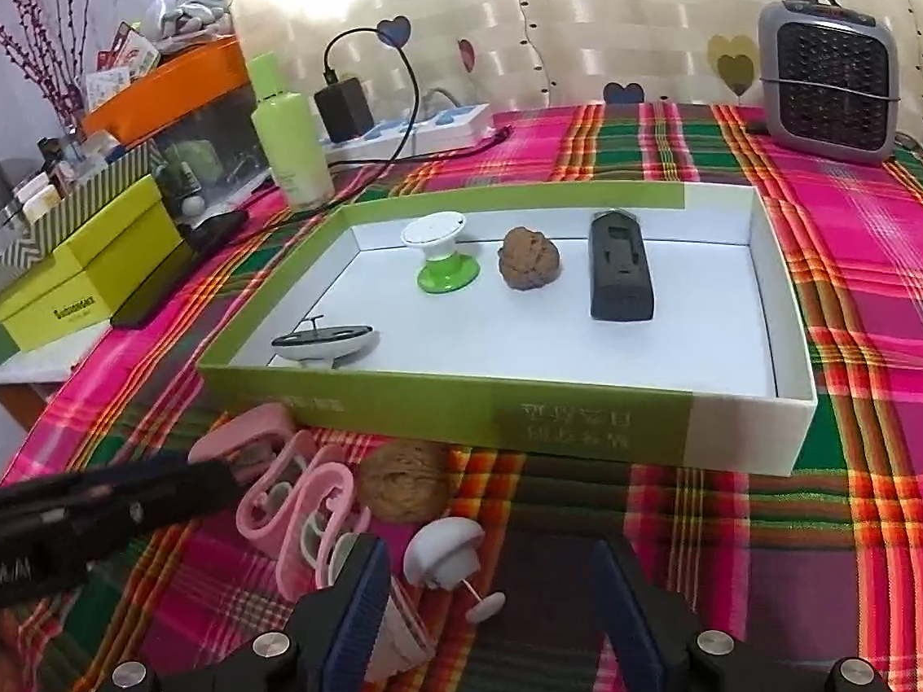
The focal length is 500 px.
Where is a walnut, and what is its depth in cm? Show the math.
Pixel: (529, 260)
Edge pixels: (499, 260), (560, 256)
Span in pixels = √((560 − 499)² + (260 − 256)²) = 61 px
True span ≈ 2.8 cm
Distance from the camera = focal length × true span / span in pixels = 500 × 2.8 / 61 = 23.0 cm
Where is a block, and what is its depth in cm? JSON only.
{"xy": [619, 268], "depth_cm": 19.8}
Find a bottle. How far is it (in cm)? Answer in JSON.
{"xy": [289, 136], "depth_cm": 35.3}
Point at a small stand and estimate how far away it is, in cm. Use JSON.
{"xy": [438, 254], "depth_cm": 23.6}
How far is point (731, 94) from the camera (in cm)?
42.4
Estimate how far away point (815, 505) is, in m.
0.131
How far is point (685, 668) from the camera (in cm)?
6.8
